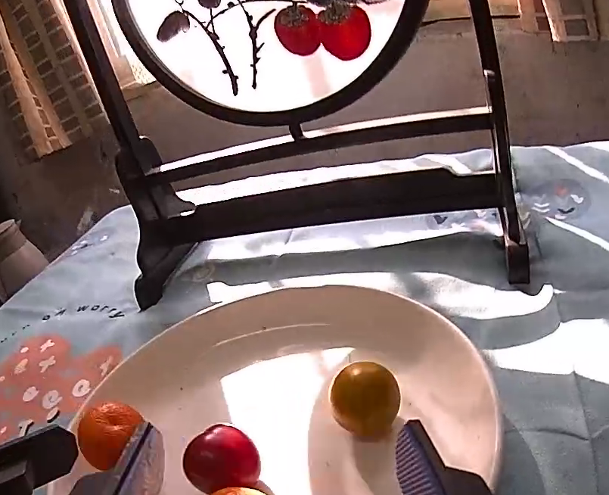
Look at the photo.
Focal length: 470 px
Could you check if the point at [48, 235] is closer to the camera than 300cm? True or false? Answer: true
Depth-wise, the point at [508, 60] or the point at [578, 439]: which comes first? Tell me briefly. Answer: The point at [578, 439].
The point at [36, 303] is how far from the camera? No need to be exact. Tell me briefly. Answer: 50cm or so.
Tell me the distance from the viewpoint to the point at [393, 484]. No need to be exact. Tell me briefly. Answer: Approximately 21cm.
